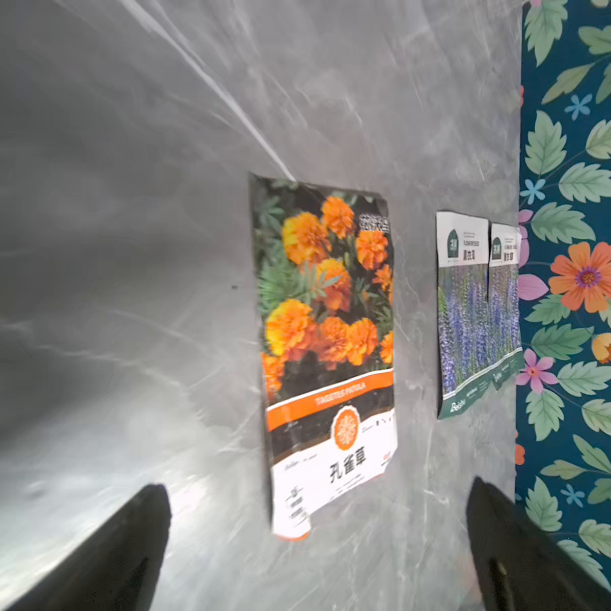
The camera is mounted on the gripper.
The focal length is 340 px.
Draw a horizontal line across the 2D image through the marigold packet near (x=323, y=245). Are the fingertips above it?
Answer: No.
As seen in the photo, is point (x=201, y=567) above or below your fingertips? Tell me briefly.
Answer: In the photo, point (x=201, y=567) is below the fingertips.
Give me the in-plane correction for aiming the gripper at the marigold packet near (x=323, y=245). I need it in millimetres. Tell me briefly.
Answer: Roughly 2 mm to the left and 30 mm up.
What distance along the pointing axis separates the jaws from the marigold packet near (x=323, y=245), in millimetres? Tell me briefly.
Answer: Around 127 mm to go.
